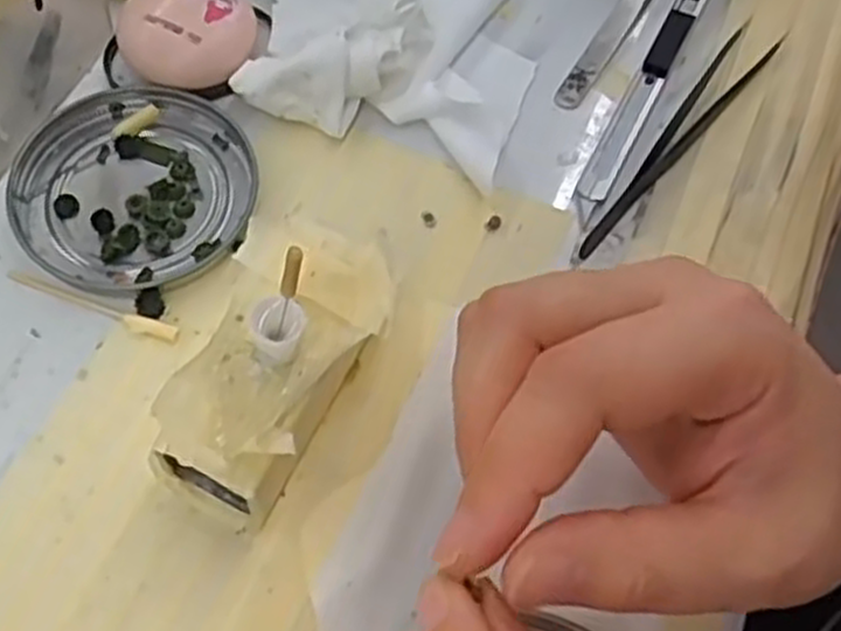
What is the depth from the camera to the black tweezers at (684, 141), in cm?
31.9
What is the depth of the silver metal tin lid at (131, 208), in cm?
29.8
